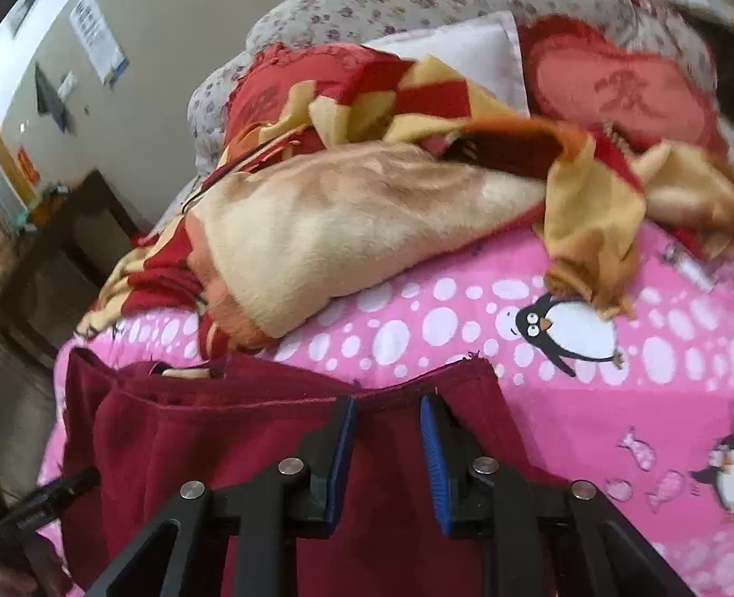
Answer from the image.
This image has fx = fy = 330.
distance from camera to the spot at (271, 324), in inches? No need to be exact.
7 in
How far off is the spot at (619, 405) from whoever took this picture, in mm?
100 mm
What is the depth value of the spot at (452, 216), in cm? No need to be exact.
17 cm
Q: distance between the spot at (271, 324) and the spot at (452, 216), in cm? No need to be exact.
11 cm
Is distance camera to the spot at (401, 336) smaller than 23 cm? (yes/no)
yes
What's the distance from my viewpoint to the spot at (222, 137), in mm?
675 mm
